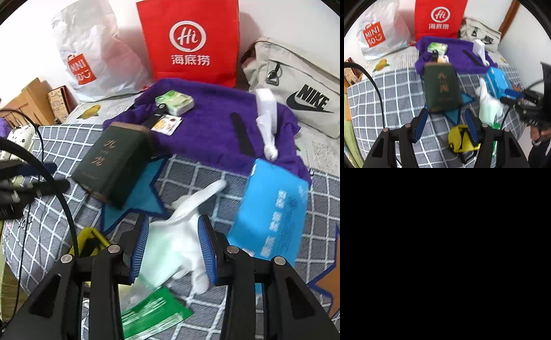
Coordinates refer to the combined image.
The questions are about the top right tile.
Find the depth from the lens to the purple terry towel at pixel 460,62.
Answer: That's 307 millimeters.
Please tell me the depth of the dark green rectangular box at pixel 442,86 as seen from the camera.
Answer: 171 millimeters, roughly.
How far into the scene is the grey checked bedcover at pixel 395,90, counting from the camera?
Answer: It's 200 millimeters away.
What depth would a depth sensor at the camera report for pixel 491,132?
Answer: It's roughly 60 millimeters from the lens.
